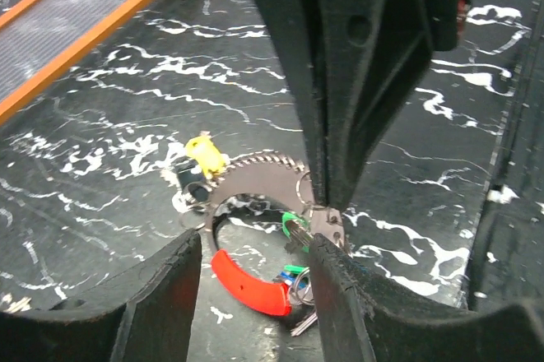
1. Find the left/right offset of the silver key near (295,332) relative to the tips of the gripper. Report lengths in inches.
Looks like 1.0 inches right.
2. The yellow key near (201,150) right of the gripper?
No.
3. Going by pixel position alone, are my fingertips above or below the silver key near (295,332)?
The fingertips appear above the silver key near (295,332) in the photo.
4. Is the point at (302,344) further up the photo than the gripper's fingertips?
No.
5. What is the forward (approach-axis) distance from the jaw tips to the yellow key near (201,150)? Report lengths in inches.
5.3 inches along the approach axis.
